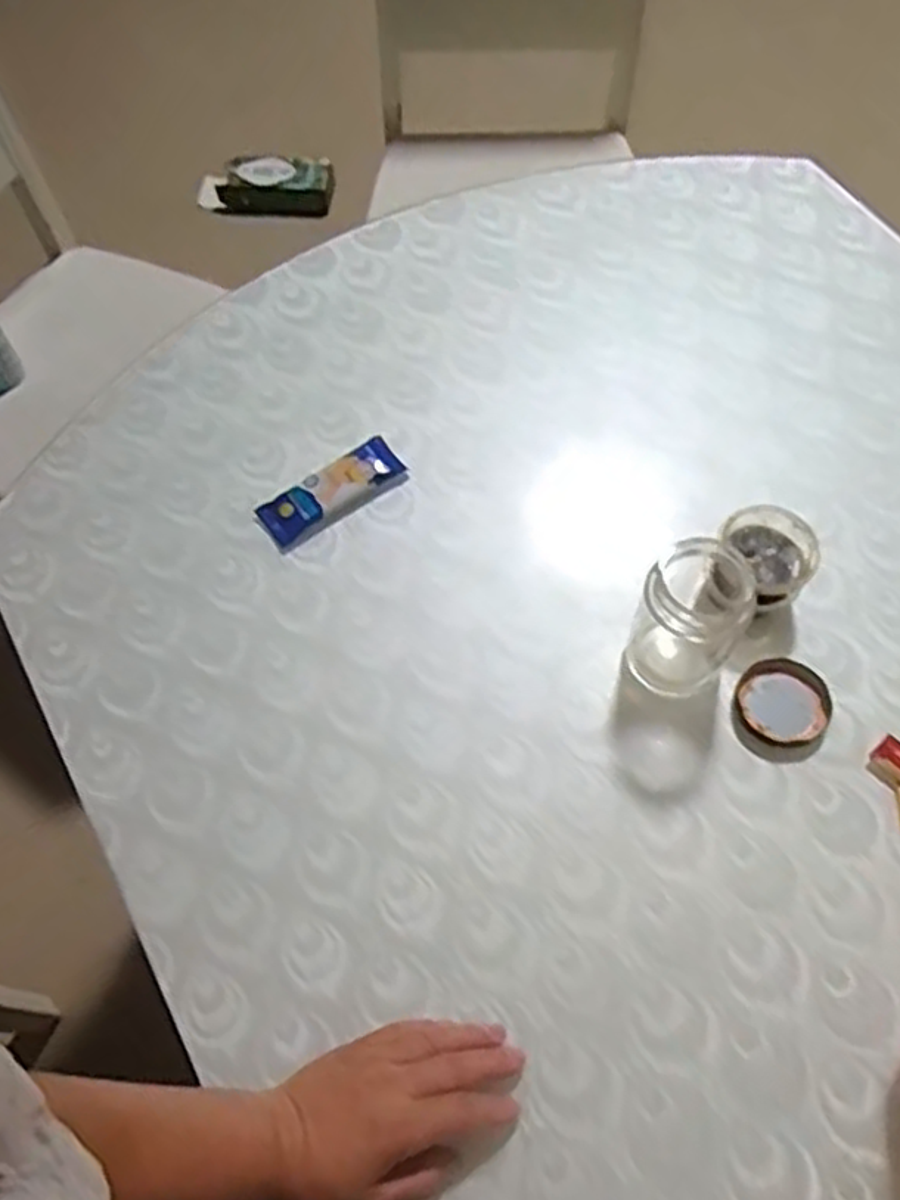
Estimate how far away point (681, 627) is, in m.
0.614
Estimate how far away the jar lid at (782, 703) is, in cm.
66.2
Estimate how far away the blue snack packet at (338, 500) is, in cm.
75.2
